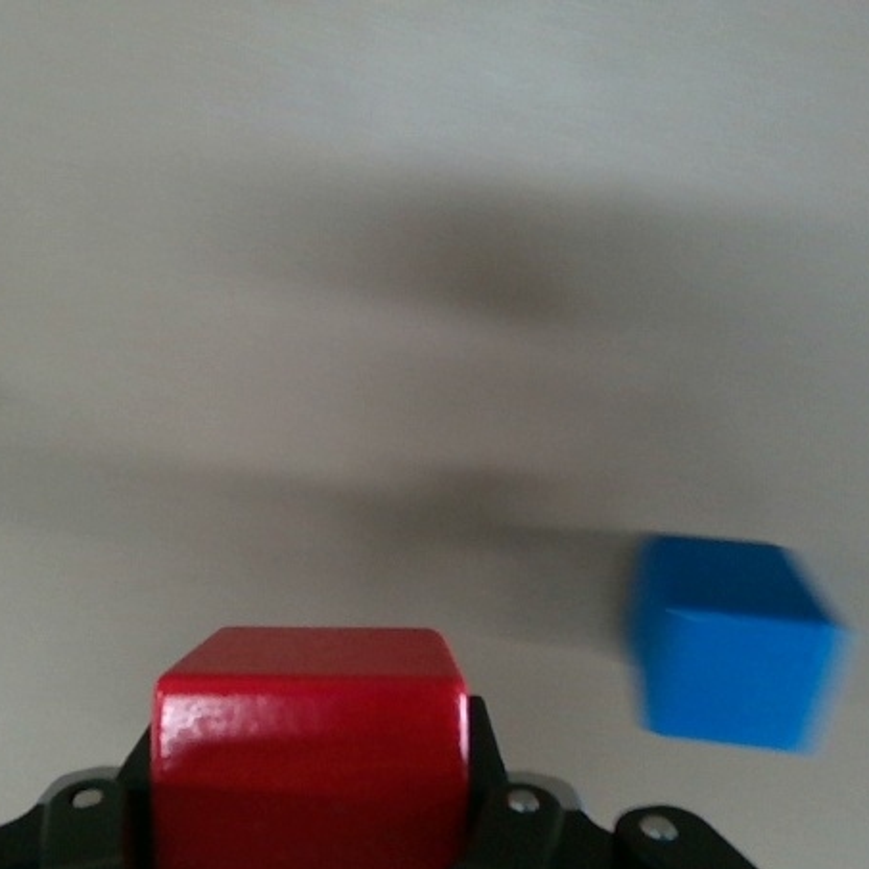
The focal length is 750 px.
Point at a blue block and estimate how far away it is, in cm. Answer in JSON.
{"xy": [739, 643], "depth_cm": 22.1}
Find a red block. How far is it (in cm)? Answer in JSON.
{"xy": [311, 747], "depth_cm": 11.5}
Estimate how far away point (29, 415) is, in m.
0.287
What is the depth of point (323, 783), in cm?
11.5
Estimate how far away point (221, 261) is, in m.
0.252
